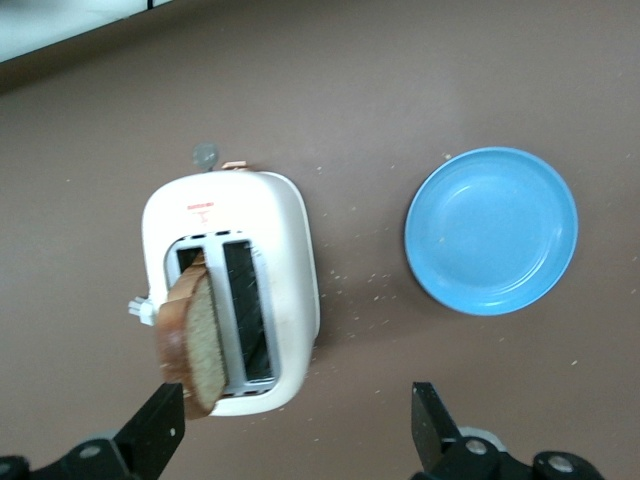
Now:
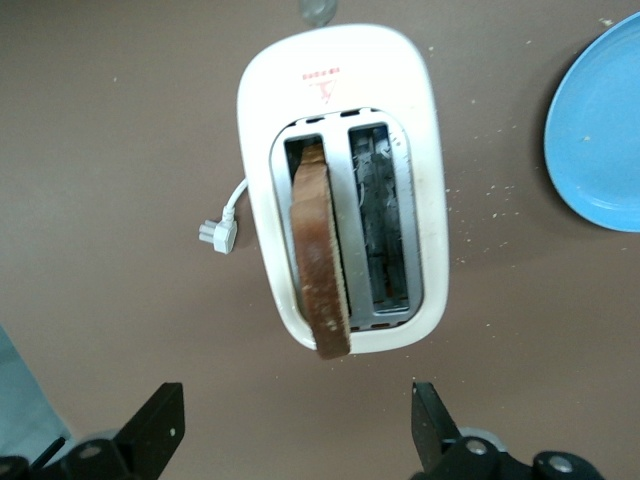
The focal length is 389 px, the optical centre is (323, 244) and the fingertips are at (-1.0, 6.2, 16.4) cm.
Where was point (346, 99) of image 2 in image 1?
[219, 223]
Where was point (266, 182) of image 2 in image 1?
[162, 279]
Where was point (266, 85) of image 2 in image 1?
[162, 211]
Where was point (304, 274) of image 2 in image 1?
[163, 355]
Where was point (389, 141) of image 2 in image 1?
[251, 253]
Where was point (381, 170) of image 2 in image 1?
[250, 272]
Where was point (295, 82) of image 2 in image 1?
[182, 210]
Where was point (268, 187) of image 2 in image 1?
[163, 283]
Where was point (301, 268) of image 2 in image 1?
[161, 351]
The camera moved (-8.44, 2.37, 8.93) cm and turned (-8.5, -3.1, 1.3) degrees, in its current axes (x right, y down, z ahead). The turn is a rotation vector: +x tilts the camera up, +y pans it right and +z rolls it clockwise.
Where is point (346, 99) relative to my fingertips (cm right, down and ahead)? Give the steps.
Same point in image 1: (219, 223)
Lens distortion: small
Without the rotation = (219, 223) rotated by (8.5, 3.1, -1.3) degrees = (238, 167)
Disparity in x = 238 - 346 = -108 px
Pixels from centre = 238 - 323 = -85 px
Depth = (focal length × move right - pixels from centre × move ahead) / disparity = (389 × (-8.44) - (-85) × 8.93) / (-108) = (-3283.16 - (-759.05)) / (-108) = -2524.11 / (-108) = 23.4 cm
Right of the camera = (x - centre x) × depth / focal length = (346 - 323) × 23.4 / 389 = 1.4 cm
Down from the camera = (y - centre y) × depth / focal length = (99 - 244) × 23.4 / 389 = -8.7 cm
Offset = (right, down, depth) - fingertips = (1.4, -8.7, 23.4) - (-1.0, 6.2, 16.4) = (2.4, -14.9, 7.0) cm
Is that point where the fingertips would close? no
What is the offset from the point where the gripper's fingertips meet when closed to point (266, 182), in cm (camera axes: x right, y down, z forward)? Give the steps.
Same point in image 1: (162, 279)
Lens distortion: small
Without the rotation = (162, 279) rotated by (8.5, 3.1, -1.3) degrees = (187, 224)
Disparity in x = 187 - 266 = -79 px
Pixels from centre = 187 - 323 = -136 px
Depth = (focal length × move right - pixels from centre × move ahead) / disparity = (389 × (-8.44) - (-136) × 8.93) / (-79) = (-3283.16 - (-1214.48)) / (-79) = -2068.68 / (-79) = 26.2 cm
Right of the camera = (x - centre x) × depth / focal length = (266 - 323) × 26.2 / 389 = -3.8 cm
Down from the camera = (y - centre y) × depth / focal length = (182 - 244) × 26.2 / 389 = -4.2 cm
Offset = (right, down, depth) - fingertips = (-3.8, -4.2, 26.2) - (-1.0, 6.2, 16.4) = (-2.8, -10.4, 9.8) cm
Is that point where the fingertips would close? no
